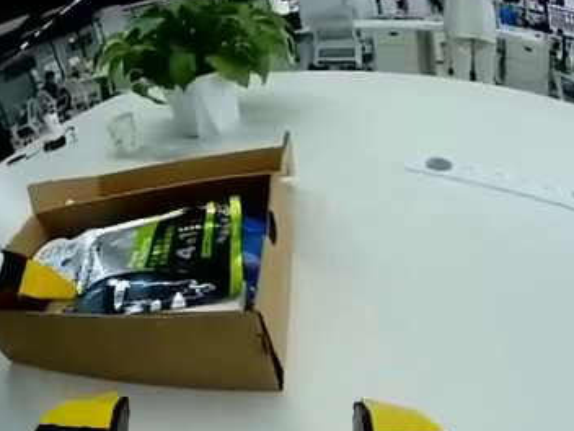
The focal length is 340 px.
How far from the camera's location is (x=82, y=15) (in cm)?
466.3

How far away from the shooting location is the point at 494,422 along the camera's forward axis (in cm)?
16.7

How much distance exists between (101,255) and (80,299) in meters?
0.053

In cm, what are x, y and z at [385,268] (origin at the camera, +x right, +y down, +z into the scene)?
(9.1, 4.7, 30.4)

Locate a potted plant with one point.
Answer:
[191, 51]

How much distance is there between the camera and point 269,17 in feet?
1.978

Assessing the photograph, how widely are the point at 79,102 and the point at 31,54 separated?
5.290 feet

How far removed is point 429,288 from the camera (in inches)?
10.86

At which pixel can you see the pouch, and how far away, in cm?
(163, 250), 26.1 cm

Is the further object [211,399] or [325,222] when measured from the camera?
[325,222]

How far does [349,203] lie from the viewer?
401 millimetres

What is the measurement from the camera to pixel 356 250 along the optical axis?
332 millimetres

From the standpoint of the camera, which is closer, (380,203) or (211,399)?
(211,399)

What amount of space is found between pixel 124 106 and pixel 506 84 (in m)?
2.908

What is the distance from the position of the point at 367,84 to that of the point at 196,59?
48.9 cm

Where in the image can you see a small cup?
[126, 133]

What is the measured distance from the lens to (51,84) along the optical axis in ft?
15.436

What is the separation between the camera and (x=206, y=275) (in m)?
0.231

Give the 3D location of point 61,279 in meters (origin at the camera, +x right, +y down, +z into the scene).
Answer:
(-0.170, 0.047, 0.217)

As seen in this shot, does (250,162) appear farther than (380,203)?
Yes
